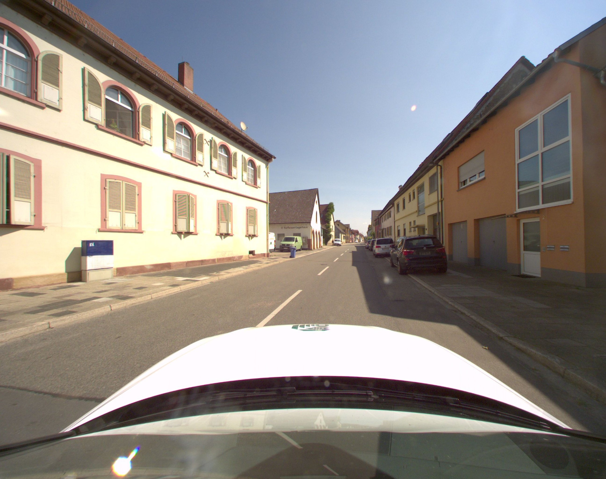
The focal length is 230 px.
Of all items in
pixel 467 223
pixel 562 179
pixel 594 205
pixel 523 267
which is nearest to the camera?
pixel 594 205

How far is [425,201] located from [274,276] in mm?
14984

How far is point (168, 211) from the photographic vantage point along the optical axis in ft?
35.1

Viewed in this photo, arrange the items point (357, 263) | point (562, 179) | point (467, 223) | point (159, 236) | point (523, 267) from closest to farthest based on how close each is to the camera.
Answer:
point (562, 179) → point (523, 267) → point (159, 236) → point (467, 223) → point (357, 263)

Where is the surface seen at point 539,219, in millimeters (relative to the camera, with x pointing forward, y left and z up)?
(7490, -7669, 617)

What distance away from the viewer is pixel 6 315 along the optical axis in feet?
14.1

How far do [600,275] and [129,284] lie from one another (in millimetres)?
13513

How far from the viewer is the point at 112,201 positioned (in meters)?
8.57

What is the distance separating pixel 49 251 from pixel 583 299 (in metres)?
14.3

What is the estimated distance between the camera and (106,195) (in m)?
8.42

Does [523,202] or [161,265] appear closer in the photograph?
[523,202]

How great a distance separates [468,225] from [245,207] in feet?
44.7

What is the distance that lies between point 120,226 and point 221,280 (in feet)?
14.6

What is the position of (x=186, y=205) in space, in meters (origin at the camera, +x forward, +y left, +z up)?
(11.36, 6.04, 1.63)

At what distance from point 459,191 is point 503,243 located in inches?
172

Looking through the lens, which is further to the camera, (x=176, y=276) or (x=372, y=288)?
(x=176, y=276)

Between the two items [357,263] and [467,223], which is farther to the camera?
[357,263]

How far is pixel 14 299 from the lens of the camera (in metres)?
5.42

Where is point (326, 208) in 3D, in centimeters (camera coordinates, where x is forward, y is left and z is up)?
(6116, -512, 803)

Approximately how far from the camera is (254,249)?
1709 centimetres

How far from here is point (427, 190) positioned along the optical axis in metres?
18.1

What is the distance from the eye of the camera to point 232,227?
48.8 ft

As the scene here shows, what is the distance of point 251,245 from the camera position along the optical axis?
1683 cm
